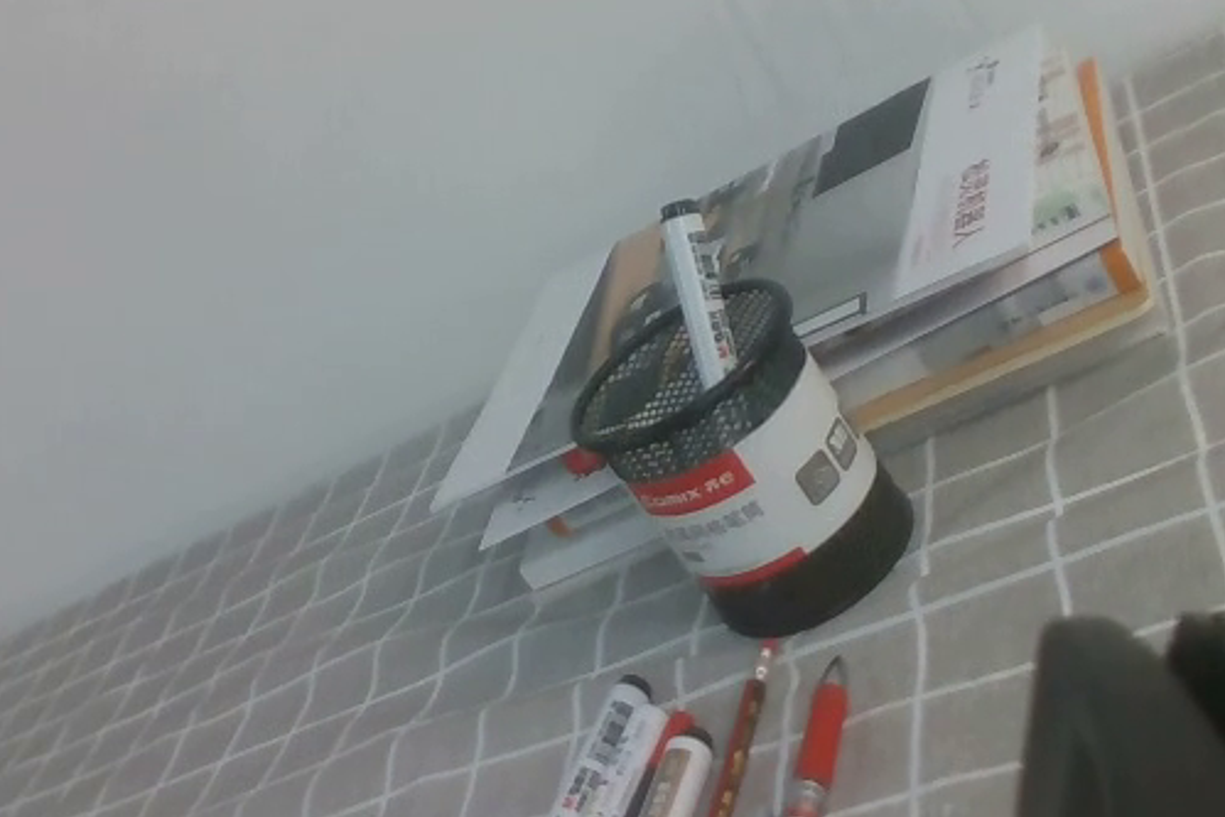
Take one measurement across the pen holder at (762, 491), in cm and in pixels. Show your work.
Physical size ≈ 13.2 cm
Edge pixels: (648, 325), (862, 594)
Apparent size = sqrt((862 - 648)^2 + (594 - 325)^2) = 344 px
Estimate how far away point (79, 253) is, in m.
0.930
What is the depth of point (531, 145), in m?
0.832
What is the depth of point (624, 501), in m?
0.635
